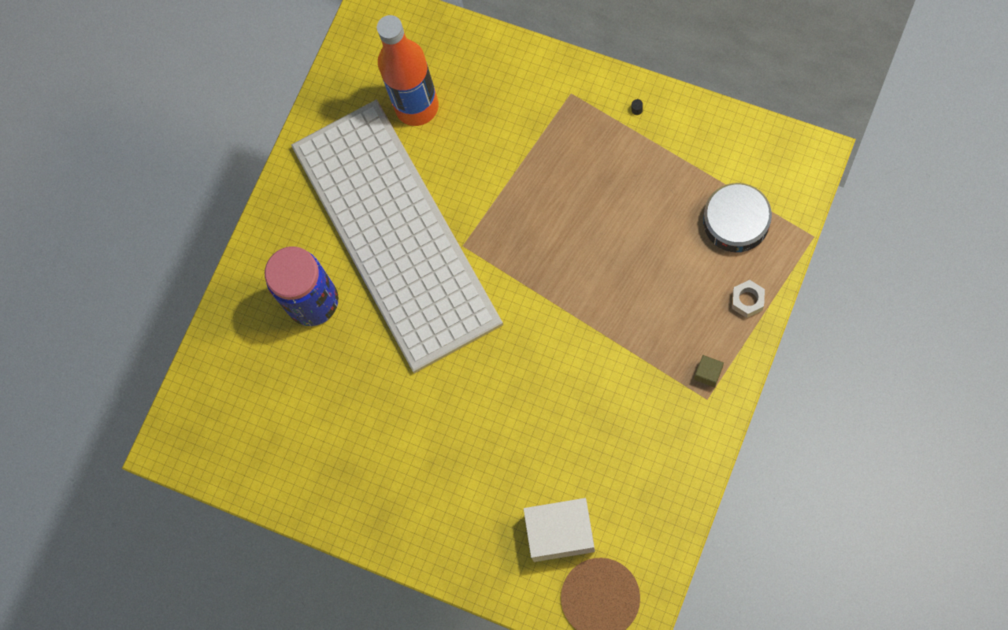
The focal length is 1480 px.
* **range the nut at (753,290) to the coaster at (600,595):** 0.43 m
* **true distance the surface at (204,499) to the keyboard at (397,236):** 0.42 m
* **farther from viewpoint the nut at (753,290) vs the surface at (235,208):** The surface at (235,208)
